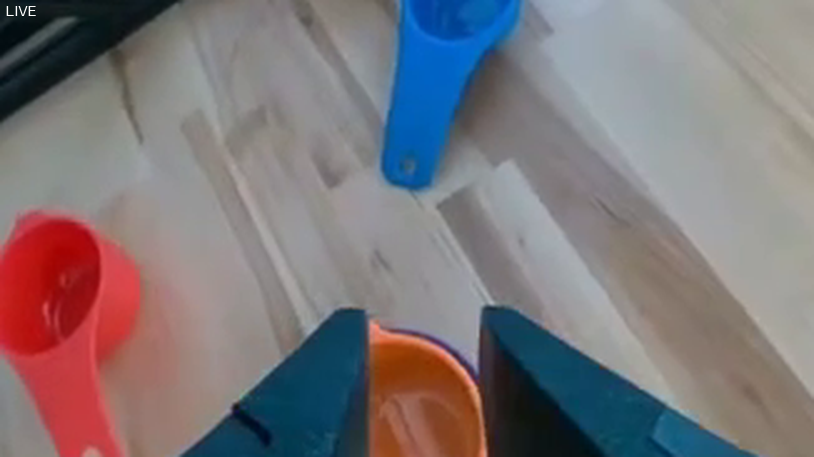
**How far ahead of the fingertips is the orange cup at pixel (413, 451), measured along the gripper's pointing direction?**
19.8 centimetres

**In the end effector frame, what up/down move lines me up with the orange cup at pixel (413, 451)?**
17.1 centimetres down

